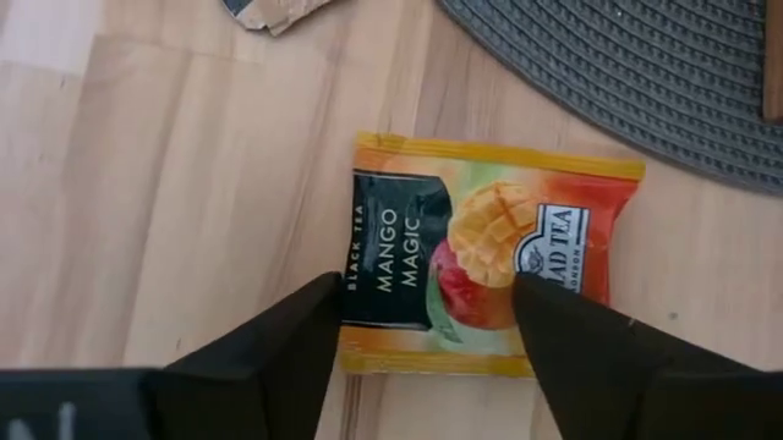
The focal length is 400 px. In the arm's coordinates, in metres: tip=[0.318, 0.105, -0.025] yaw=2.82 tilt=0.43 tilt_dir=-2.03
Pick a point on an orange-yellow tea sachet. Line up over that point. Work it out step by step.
Orange-yellow tea sachet: at (477, 213)
Spot straight below the gripper: (431, 292)
Gap right in the image: about 0.007 m
Gap up in the image: about 0.019 m
Image right, in the arm's axes = (cos(yaw), sin(yaw)) = (cos(2.82), sin(2.82)) = (-0.949, 0.316)
Image up, in the arm's axes = (-sin(yaw), cos(yaw)) = (-0.316, -0.949)
Move = gap right * image right + gap up * image up = 0.007 * (-0.949, 0.316) + 0.019 * (-0.316, -0.949) = (-0.013, -0.016) m
Target = tip + move = (0.318, 0.105) + (-0.013, -0.016) = (0.305, 0.089) m
Distance to move = sqrt((-0.013)^2 + (-0.016)^2) = 0.021 m
Lined up before the move (within 0.02 m)? 0.021 >= 0.02, so no
